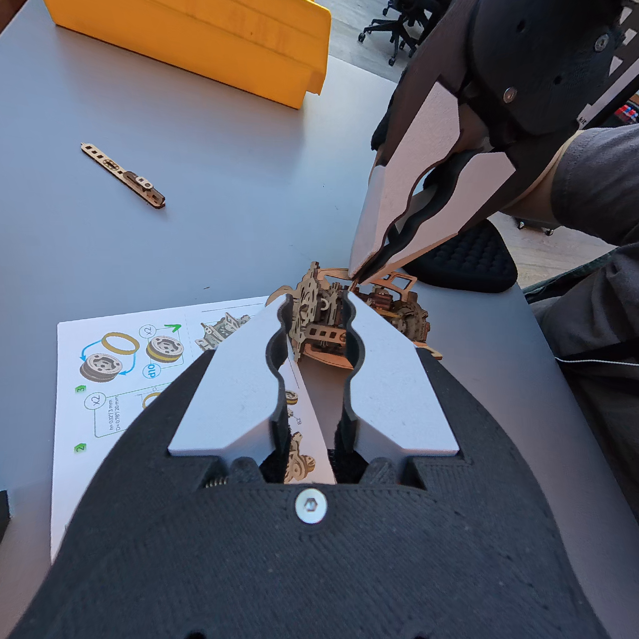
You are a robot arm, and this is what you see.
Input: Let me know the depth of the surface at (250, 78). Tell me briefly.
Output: 12.9 inches from the camera.
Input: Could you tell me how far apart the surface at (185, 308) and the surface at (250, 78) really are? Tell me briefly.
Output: Close to 12.4 inches.
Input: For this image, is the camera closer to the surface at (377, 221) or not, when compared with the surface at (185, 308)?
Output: Yes
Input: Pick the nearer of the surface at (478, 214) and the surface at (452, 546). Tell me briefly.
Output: The surface at (452, 546).
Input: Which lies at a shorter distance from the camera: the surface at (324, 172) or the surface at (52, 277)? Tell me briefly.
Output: Looks like the surface at (52, 277).
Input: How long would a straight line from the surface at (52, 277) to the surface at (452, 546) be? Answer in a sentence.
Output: I'd say 9.8 inches.
